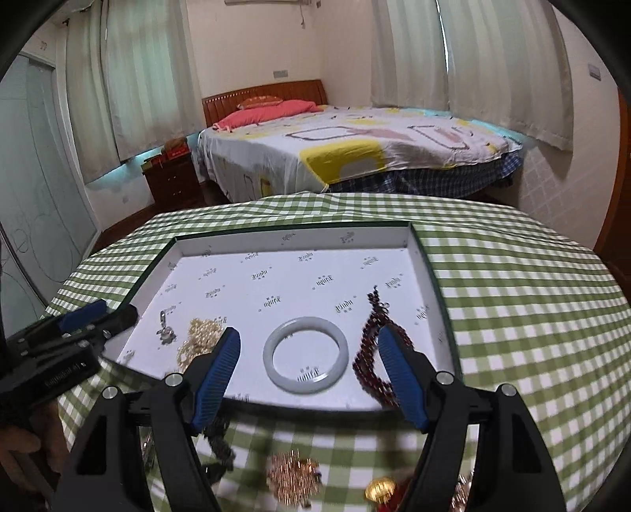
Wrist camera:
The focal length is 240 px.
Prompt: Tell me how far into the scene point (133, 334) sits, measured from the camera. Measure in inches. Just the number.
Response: 9

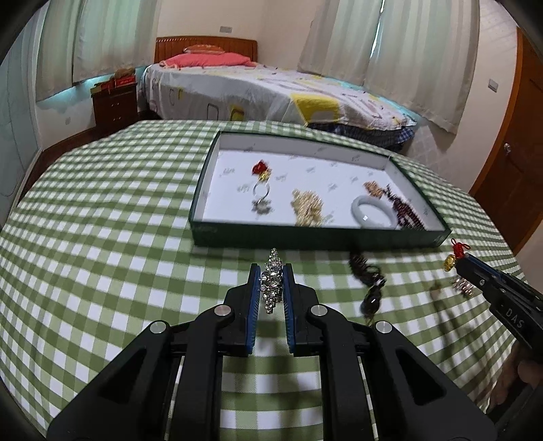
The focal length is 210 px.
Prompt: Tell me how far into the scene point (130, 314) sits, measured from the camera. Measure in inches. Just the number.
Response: 5

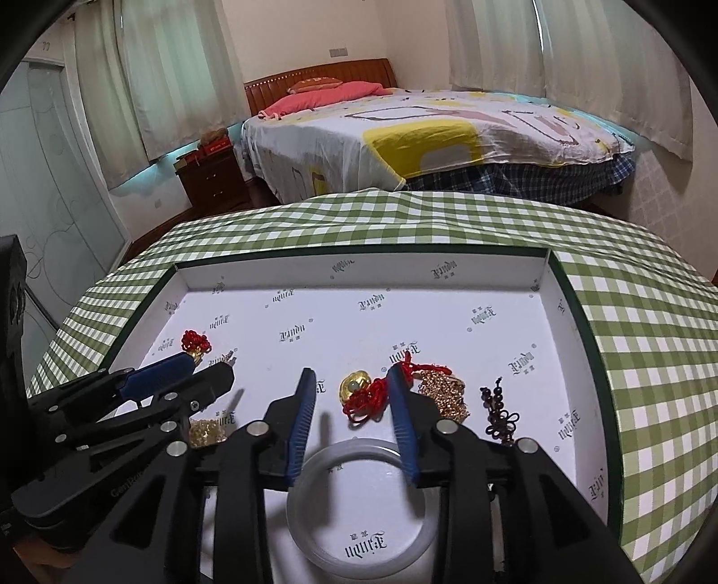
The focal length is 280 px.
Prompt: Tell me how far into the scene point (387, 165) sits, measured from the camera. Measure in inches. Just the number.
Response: 14

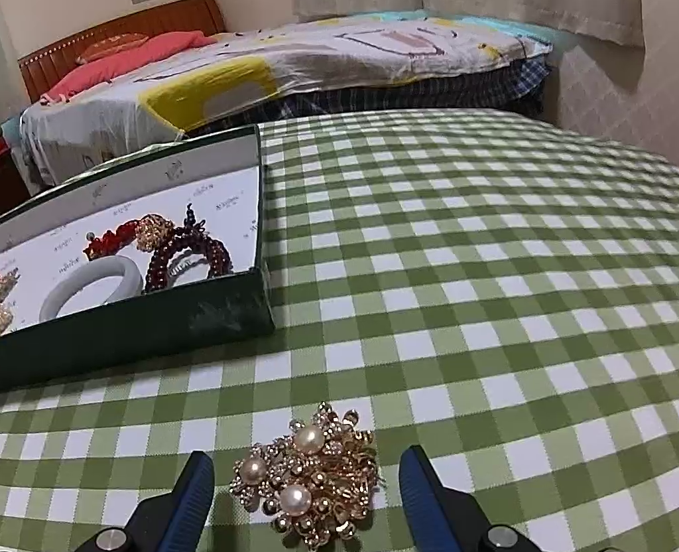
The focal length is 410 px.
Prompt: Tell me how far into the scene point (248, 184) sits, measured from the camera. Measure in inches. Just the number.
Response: 12

